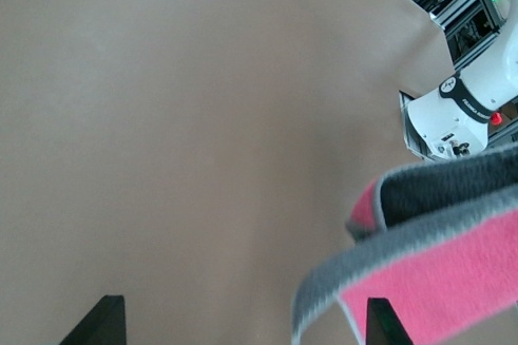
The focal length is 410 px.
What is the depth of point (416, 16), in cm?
134.8
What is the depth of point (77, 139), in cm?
47.0
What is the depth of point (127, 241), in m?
0.44
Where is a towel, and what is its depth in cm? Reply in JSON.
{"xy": [461, 238], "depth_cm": 22.0}
